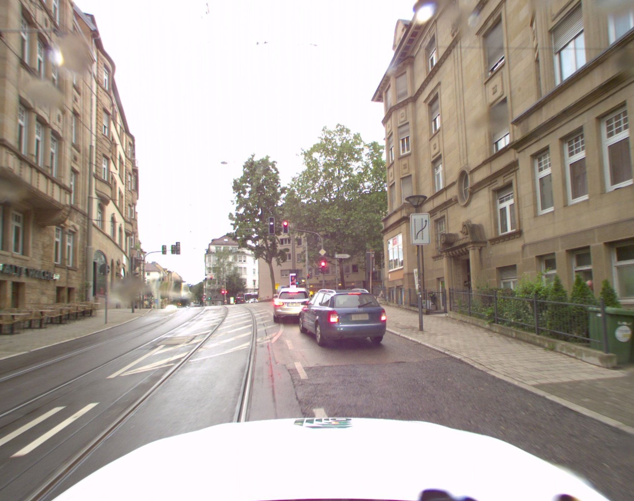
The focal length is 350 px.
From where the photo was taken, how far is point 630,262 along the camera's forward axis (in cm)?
831

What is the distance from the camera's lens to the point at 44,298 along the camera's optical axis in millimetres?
16882

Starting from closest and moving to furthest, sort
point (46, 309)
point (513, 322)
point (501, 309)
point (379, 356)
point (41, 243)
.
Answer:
point (379, 356) < point (513, 322) < point (501, 309) < point (46, 309) < point (41, 243)

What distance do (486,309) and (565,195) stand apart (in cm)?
388

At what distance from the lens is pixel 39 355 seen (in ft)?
29.6

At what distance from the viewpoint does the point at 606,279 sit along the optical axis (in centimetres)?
861

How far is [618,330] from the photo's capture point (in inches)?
256

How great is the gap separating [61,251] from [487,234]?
21.5 meters

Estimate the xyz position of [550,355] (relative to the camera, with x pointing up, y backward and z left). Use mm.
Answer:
(-2134, -7016, -4756)

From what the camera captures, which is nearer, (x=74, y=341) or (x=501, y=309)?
(x=501, y=309)

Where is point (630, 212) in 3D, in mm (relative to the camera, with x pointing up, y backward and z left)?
(825, -8226, -7212)

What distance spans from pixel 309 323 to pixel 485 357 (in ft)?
15.9

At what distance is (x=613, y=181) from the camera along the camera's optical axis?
933 centimetres

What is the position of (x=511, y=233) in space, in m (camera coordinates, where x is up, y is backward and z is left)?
(0.57, -13.45, -7.37)

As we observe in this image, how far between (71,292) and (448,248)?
20719 mm

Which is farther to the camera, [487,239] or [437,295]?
[437,295]

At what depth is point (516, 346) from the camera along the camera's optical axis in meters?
8.05

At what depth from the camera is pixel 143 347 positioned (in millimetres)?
9420

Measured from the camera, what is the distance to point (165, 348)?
363 inches

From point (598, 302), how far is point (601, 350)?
1.79 meters

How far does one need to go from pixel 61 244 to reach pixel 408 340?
1927 cm

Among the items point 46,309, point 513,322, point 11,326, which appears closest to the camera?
point 513,322

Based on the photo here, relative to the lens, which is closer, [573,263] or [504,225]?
[573,263]
